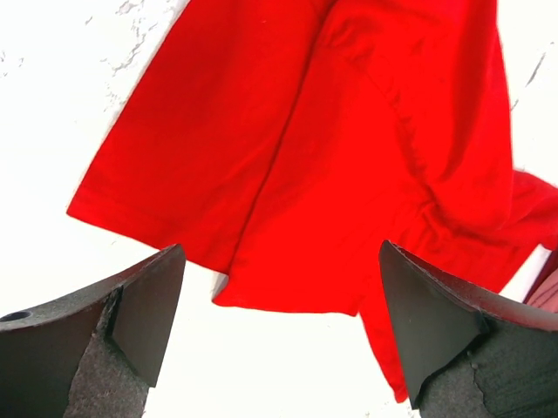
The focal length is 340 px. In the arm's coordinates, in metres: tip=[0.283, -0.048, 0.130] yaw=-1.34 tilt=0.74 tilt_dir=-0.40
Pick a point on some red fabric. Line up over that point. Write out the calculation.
Red fabric: at (289, 135)
Spot straight below the gripper: (205, 194)
Error right in the picture ≈ 0.067 m
Error up in the picture ≈ 0.040 m
Picture right, in the arm's axes = (cos(yaw), sin(yaw)) = (cos(-1.34), sin(-1.34)) = (0.229, -0.973)
Picture up, in the arm's axes = (-sin(yaw), cos(yaw)) = (0.973, 0.229)
Move = error right · picture right + error up · picture up = 0.067 · (0.229, -0.973) + 0.040 · (0.973, 0.229) = (0.054, -0.056) m
Target = tip + move = (0.283, -0.048) + (0.054, -0.056) = (0.337, -0.104) m
Length of the move = √(0.054² + (-0.056)²) = 0.078 m
Lined up before moving (within 0.02 m)? 0.078 ≥ 0.02, so no
